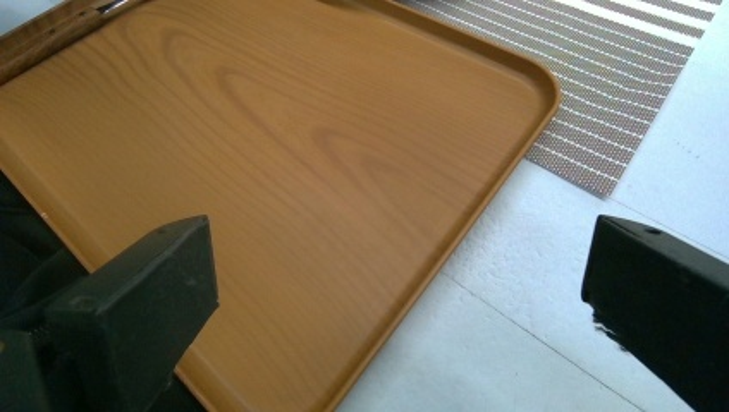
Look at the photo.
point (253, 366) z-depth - 17 centimetres
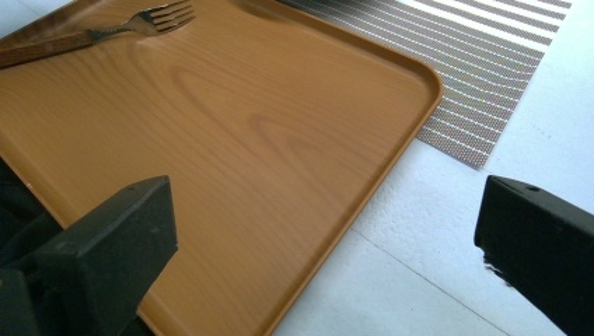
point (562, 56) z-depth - 26 centimetres
